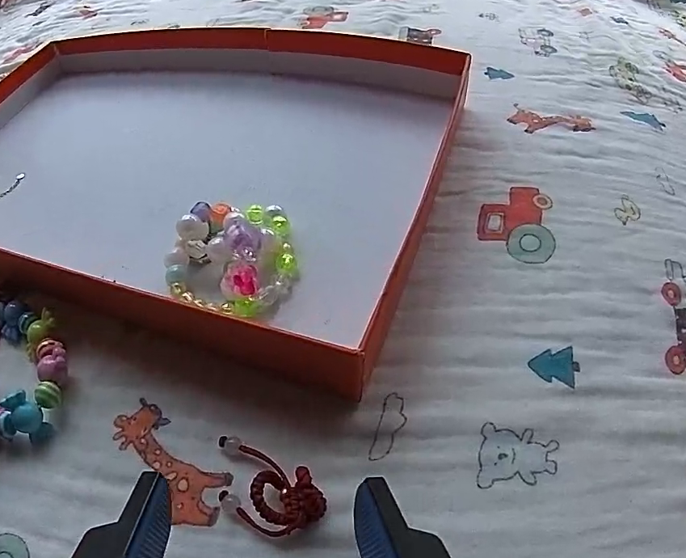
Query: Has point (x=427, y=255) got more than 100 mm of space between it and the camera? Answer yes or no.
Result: Yes.
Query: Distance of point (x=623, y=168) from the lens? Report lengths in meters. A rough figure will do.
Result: Its depth is about 0.23 m.
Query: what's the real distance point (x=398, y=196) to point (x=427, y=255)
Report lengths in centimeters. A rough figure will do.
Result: Just about 3 cm.
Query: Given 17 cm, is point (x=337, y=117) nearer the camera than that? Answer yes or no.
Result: No.
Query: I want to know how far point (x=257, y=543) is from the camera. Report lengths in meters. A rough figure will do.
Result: Somewhere near 0.12 m.
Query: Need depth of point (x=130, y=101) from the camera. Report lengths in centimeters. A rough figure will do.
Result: Roughly 28 cm.
